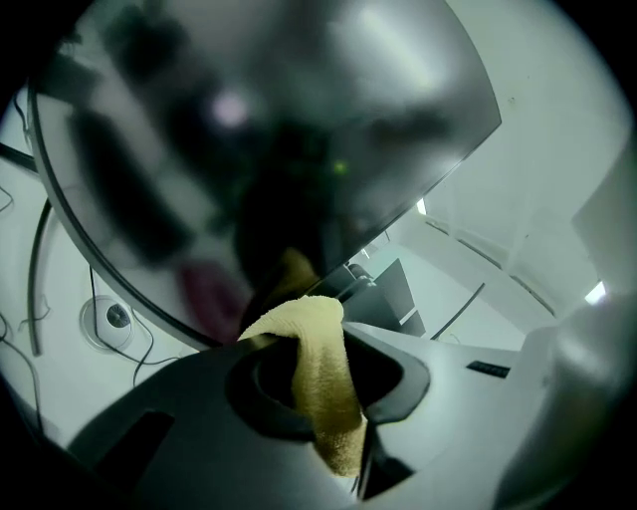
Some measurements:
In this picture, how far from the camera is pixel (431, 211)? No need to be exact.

321 centimetres

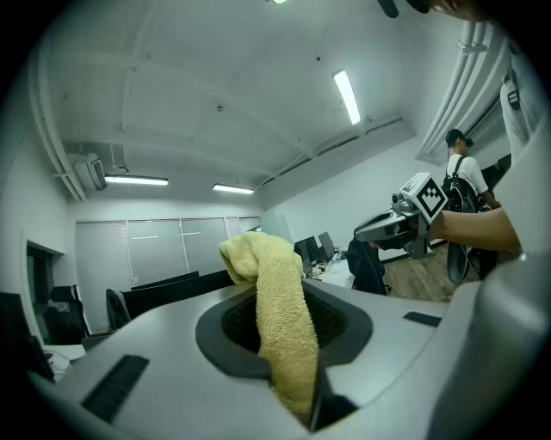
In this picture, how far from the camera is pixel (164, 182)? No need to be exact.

193 centimetres

